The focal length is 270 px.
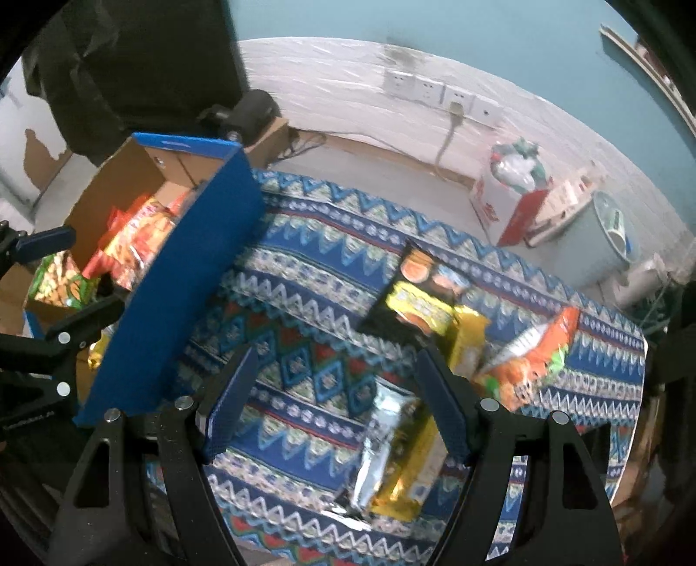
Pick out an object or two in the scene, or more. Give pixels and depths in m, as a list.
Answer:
- orange bag (535, 353): 0.212 m
- silver-and-yellow packet (392, 453): 0.201 m
- black-and-yellow bag (418, 296): 0.243 m
- patterned blue tablecloth (305, 279): 0.273 m

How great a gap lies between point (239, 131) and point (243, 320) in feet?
2.31

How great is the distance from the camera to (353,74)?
24.24 inches

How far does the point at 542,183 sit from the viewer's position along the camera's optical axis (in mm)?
503

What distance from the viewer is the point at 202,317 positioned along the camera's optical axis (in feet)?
0.89

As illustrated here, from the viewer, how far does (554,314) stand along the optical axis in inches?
9.87

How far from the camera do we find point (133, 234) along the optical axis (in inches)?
7.59

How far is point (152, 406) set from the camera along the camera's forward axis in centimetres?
22.1

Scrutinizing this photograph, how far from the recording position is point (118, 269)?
9.59 inches

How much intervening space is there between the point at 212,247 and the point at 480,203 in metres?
0.70

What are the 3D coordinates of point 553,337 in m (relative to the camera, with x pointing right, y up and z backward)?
(0.220, -0.056, -0.204)

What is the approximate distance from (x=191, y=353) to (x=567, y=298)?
455 mm

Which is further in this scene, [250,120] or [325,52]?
[250,120]

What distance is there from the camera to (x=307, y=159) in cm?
87.1

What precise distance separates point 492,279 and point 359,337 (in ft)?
0.55

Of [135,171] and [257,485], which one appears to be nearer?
[257,485]

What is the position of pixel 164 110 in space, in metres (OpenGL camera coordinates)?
(-0.489, 0.485, -0.527)

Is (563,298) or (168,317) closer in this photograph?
(168,317)
